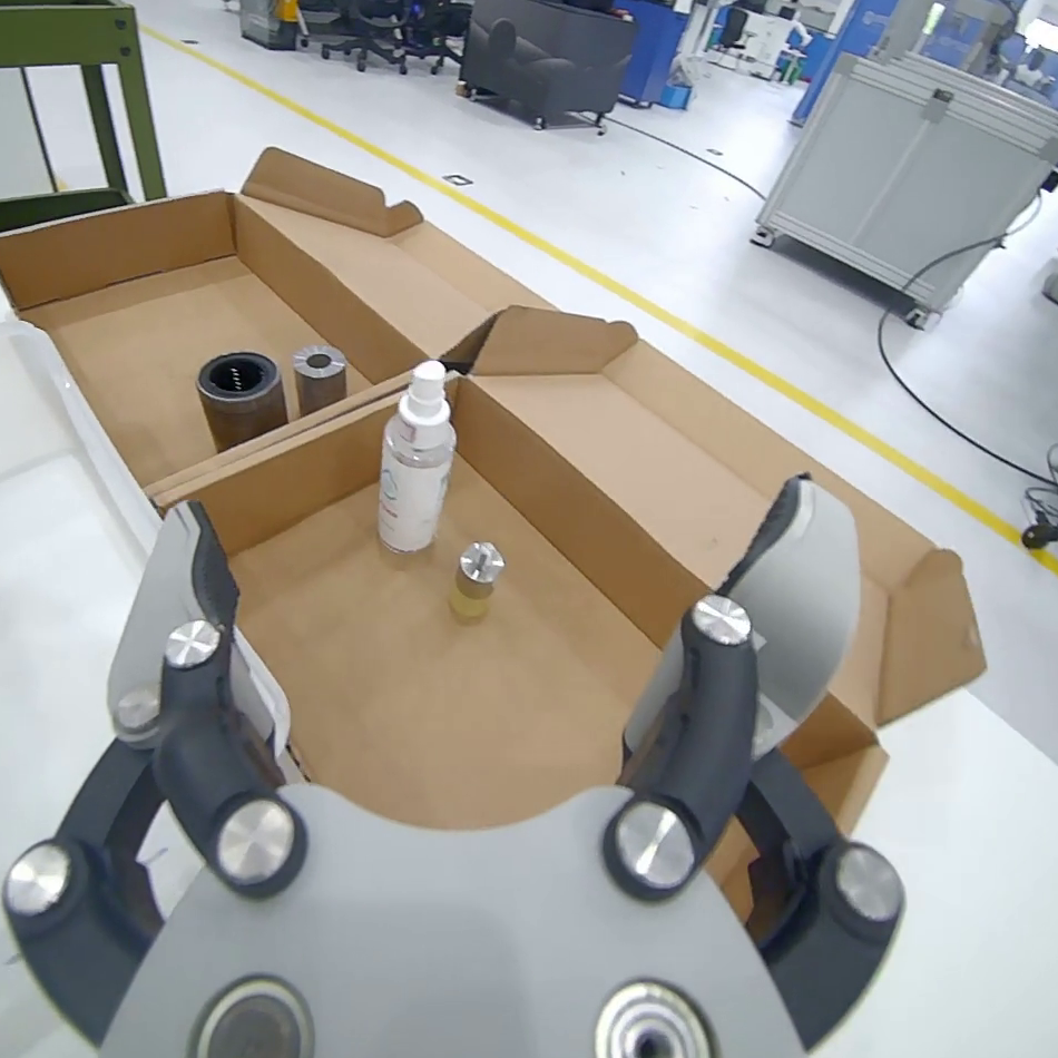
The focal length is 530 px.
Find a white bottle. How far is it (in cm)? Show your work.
Pixel: (421, 439)
Edge pixels: (382, 453), (452, 459)
Apparent size = √((452 - 382)² + (459 - 453)²) = 70 px
Real size ≈ 3.9 cm
Depth = focal length · real size / apparent size = 530 · 3.9 / 70 = 29.5 cm
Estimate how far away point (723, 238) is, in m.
2.63
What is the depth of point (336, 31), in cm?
376.4
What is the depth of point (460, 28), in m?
3.91
